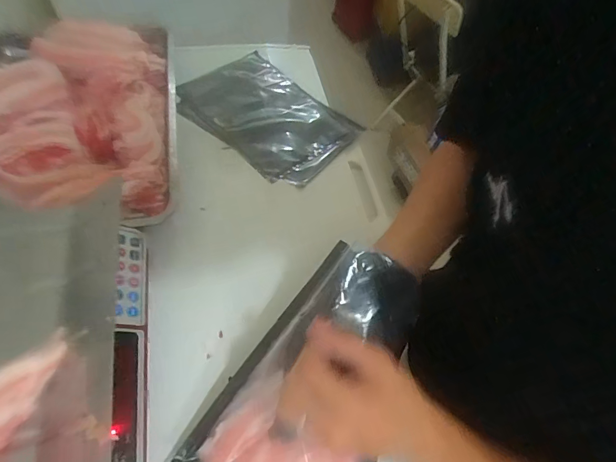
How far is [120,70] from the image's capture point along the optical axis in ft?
2.165

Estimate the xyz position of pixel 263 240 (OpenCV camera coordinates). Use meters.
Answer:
(-0.074, 0.016, 0.653)

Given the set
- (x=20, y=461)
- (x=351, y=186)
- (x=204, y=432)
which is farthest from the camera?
(x=351, y=186)

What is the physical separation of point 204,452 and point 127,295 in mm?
193

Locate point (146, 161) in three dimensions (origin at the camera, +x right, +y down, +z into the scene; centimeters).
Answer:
(-24.2, -10.4, 58.7)

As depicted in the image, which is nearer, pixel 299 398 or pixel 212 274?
pixel 299 398

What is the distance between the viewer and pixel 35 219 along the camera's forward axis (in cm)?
43.8

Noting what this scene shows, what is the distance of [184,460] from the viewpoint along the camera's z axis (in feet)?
1.308

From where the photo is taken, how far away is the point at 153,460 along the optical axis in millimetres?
405

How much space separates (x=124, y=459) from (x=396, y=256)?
13.54 inches

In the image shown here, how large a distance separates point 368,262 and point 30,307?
34.8 centimetres

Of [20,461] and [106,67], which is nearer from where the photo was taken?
[20,461]

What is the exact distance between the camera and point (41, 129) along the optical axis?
58.6cm

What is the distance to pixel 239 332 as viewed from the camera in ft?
1.643

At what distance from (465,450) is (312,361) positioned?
0.153 m

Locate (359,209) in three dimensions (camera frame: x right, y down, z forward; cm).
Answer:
(9.7, -4.0, 73.4)

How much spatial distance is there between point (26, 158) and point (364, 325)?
0.528 meters

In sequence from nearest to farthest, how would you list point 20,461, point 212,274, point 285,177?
point 20,461 < point 212,274 < point 285,177

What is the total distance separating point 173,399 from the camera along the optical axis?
44.1cm

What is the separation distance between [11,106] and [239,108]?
336 mm

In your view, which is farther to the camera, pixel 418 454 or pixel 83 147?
pixel 83 147

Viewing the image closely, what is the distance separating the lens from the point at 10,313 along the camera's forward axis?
39.5 cm

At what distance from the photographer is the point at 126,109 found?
1.994 ft
